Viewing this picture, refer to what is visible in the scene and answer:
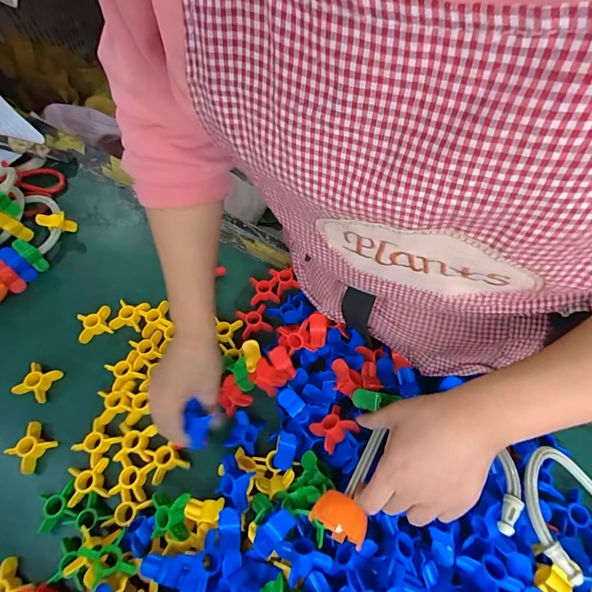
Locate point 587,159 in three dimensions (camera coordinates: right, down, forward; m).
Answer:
(0.098, -0.046, 0.125)

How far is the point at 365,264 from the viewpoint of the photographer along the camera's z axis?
26.3cm

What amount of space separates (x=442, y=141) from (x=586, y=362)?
190 mm

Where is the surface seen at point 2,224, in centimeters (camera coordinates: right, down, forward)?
(-43.5, -10.6, 57.2)

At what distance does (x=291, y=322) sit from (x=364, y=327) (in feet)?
0.461

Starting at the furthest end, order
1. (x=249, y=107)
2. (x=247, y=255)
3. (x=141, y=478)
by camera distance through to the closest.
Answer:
(x=247, y=255), (x=141, y=478), (x=249, y=107)

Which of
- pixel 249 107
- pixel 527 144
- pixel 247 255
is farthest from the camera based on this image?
pixel 247 255

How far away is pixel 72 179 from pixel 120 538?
1.875 ft

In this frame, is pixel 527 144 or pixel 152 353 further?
pixel 152 353

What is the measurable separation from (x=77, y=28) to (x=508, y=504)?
6.256 feet

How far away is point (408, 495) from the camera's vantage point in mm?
299

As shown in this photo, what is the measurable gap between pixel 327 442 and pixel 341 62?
0.345 m

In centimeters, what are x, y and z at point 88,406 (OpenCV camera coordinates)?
(-25.6, 13.7, 47.7)

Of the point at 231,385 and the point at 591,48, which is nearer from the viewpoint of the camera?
the point at 591,48

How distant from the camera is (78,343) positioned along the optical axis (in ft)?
1.697

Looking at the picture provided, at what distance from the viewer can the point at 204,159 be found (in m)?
0.324

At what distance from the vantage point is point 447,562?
1.138ft

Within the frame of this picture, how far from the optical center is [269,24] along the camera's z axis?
0.514 ft

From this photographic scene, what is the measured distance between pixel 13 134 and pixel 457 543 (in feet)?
2.988

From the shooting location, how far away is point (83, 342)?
1.671ft

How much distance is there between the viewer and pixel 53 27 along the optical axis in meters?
1.372

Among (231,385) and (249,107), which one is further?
(231,385)

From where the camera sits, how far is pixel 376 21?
13.3 centimetres
